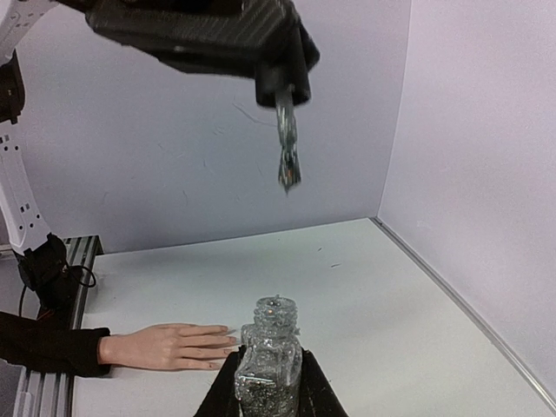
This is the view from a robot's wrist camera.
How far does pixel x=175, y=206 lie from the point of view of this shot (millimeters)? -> Close to 634 mm.
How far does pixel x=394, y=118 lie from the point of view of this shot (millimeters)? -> Close to 700 mm.
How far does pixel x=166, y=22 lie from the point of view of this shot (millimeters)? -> Close to 81 mm.
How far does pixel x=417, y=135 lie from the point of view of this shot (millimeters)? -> Close to 644 mm.
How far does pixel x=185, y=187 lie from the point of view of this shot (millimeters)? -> Close to 621 mm.
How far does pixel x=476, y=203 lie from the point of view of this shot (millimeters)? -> Close to 503 mm.
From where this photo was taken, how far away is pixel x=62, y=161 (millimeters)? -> The camera is 505 mm from pixel x=62, y=161.
